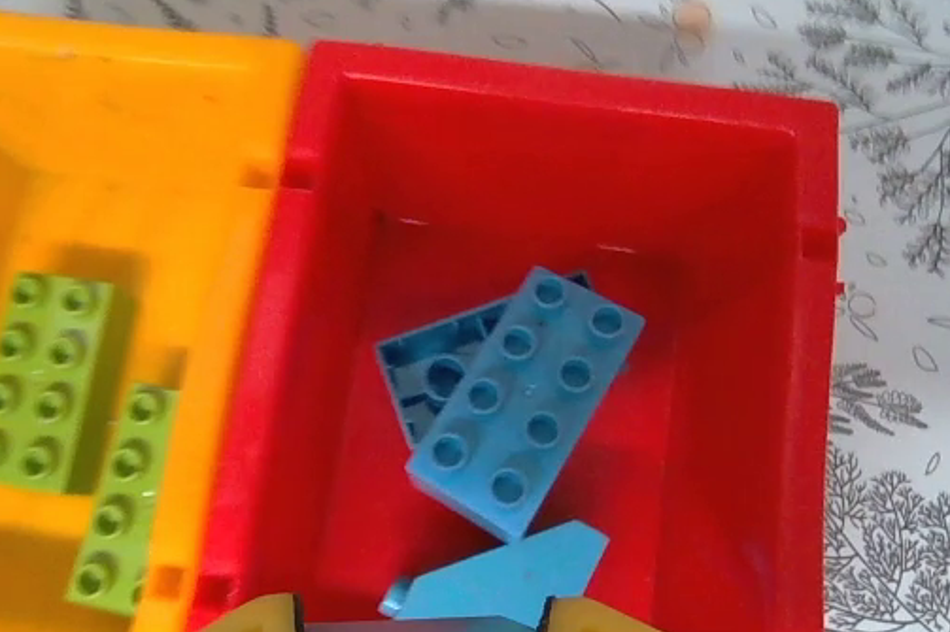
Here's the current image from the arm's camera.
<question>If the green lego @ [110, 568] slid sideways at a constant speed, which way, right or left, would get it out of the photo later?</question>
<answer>Right</answer>
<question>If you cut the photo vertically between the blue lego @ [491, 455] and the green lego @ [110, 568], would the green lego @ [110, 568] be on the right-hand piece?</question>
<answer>No</answer>
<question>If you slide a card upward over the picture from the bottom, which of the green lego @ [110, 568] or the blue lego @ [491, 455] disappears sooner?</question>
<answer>The green lego</answer>
